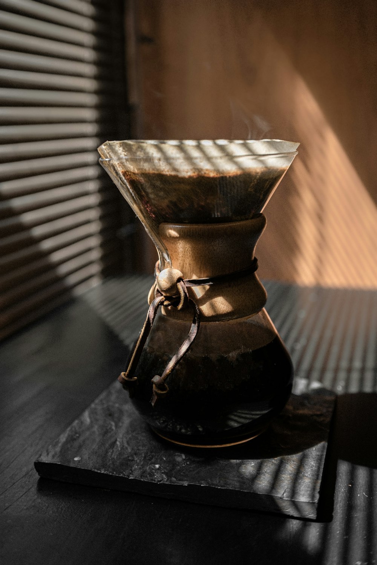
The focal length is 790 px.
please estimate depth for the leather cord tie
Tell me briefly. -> That's 21.8 inches.
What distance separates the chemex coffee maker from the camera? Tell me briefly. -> The depth is 22.0 inches.
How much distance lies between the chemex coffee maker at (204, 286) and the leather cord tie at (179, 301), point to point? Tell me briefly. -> It's about 0.8 inches.
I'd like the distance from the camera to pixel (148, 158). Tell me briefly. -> 20.9 inches from the camera.
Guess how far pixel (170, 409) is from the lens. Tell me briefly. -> Depth: 22.1 inches.
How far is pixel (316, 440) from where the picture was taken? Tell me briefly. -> I'd say 23.5 inches.
